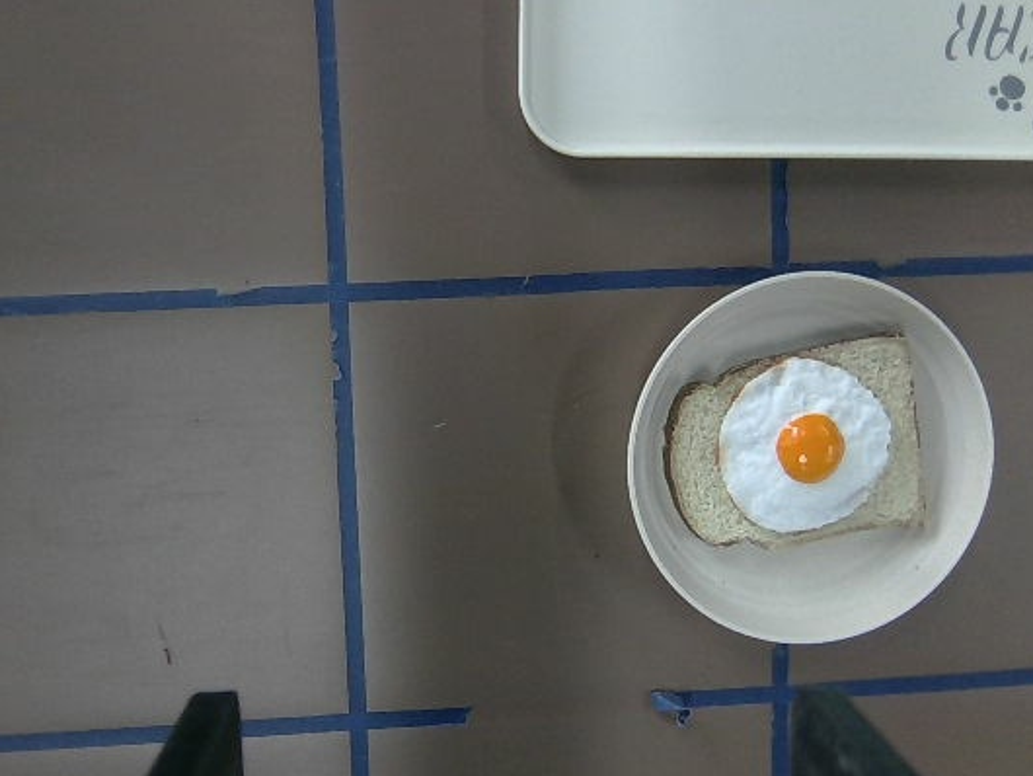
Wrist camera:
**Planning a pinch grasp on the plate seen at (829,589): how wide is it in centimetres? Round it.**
20 cm.

